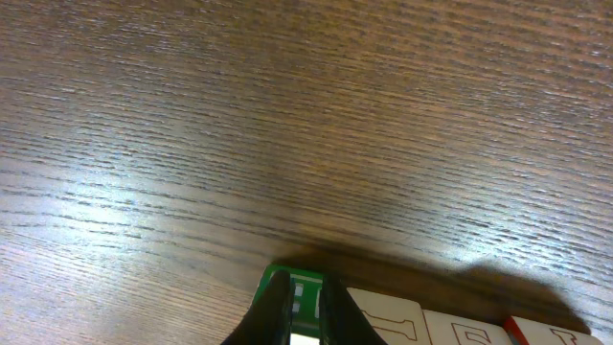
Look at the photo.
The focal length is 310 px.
Input: Figure out whether the pale block at (393, 312) lies left or right of the hand.
Output: right
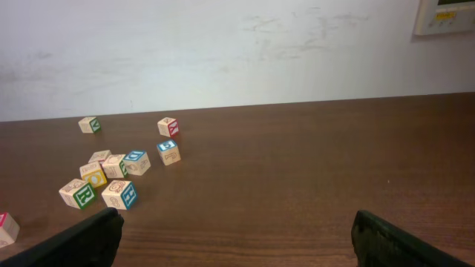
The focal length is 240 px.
Input: Figure out whether the pale block at (168, 152) lies left or right of the hand.
Output: left
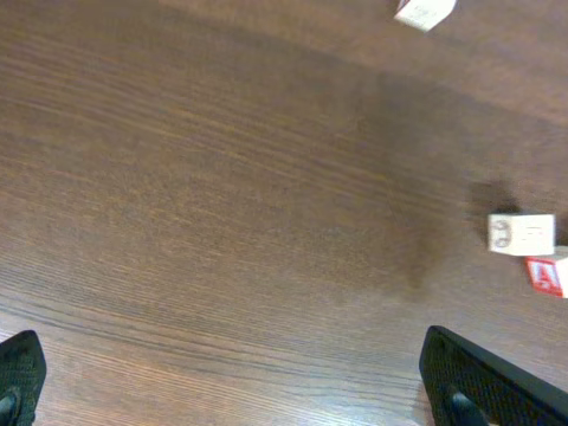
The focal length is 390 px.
Input: Figure out whether the block at (522, 232) lies left or right of the hand.
Output: right
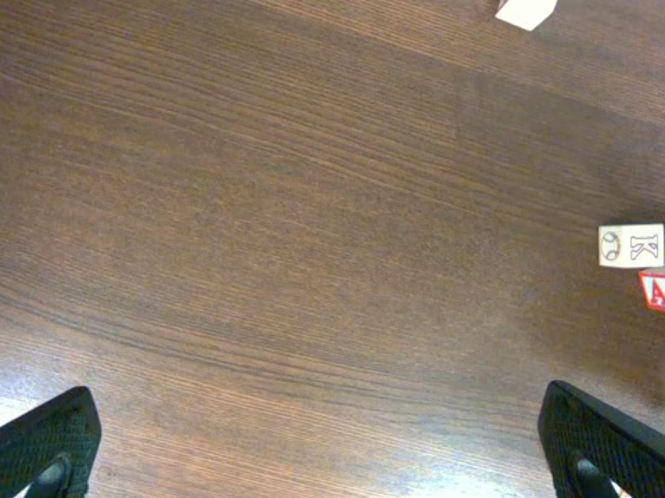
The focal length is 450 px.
Input: Figure out whether the block at (631, 242) lies left or right of the hand.
Output: right
